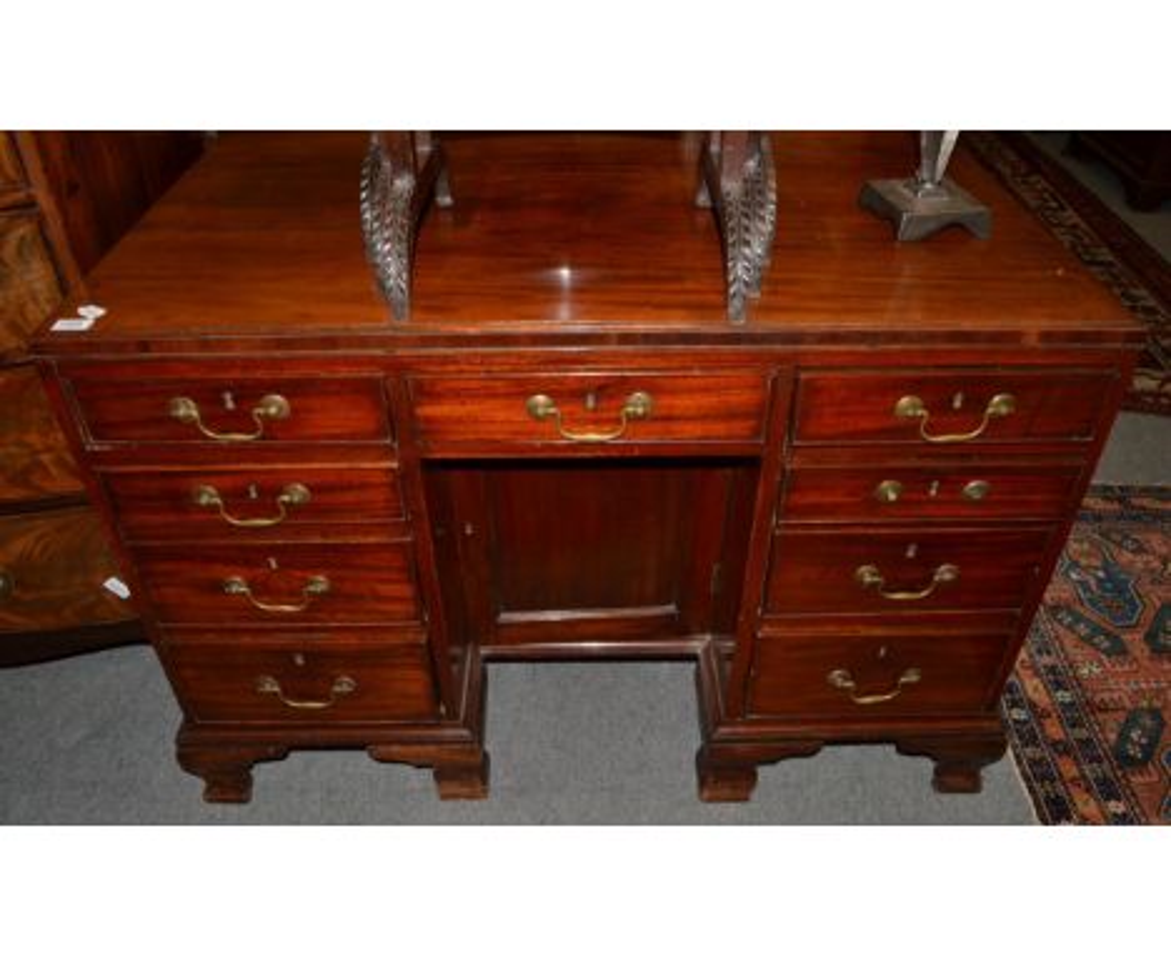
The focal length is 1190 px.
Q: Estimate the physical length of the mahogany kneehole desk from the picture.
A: 1.19m.
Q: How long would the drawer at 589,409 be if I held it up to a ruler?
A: 0.38m.
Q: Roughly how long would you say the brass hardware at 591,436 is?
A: 0.13m.
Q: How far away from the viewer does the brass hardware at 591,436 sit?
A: 1.32m.
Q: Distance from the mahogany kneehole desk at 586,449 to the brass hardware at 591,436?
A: 0.02m.
